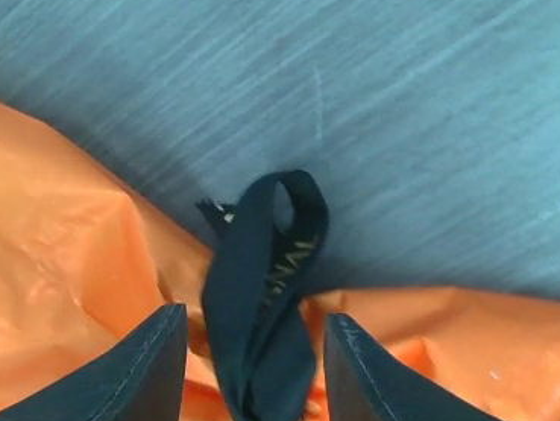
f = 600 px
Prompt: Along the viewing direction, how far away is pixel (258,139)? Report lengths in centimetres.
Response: Roughly 25.2 cm from the viewpoint.

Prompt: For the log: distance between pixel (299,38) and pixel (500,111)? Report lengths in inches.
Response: Around 3.3 in, point to point.

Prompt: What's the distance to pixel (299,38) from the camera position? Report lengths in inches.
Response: Approximately 9.6 in.

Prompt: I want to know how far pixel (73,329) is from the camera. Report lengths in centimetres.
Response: Around 23.3 cm.

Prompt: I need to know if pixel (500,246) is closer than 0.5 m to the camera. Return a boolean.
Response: True

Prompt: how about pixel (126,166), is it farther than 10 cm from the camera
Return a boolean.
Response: True

